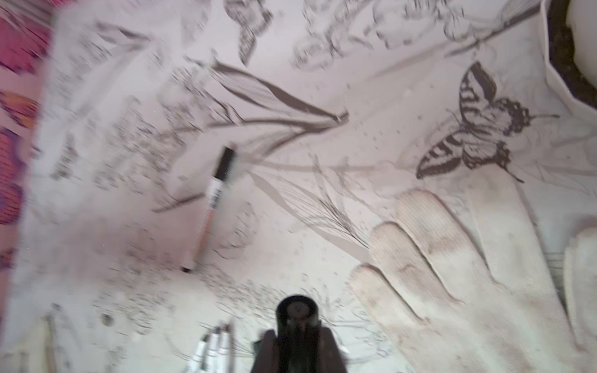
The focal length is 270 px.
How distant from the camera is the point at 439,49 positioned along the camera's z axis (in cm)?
22.4

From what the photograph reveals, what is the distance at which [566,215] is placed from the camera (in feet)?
0.572

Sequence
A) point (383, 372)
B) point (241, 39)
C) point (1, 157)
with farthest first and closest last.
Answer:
1. point (1, 157)
2. point (241, 39)
3. point (383, 372)

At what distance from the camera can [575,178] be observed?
0.175m

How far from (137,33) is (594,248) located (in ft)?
1.850

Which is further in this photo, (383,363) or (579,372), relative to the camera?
(383,363)

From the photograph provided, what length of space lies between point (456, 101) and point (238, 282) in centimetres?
24.8

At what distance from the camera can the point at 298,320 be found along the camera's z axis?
0.075 m

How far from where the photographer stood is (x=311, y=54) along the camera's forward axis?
0.911 feet

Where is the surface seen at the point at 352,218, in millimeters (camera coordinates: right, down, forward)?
(46, 26, 236)

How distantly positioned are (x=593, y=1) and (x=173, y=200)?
38.3 centimetres

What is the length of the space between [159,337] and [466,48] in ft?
1.348

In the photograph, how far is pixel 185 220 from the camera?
1.069 ft

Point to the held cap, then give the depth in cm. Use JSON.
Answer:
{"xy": [296, 356], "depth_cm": 7.7}

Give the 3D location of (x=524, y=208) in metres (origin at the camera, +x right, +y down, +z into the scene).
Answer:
(0.148, 0.013, 0.181)

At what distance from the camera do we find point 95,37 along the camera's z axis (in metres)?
0.487

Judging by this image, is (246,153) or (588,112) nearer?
(588,112)

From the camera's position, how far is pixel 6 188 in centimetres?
56.3
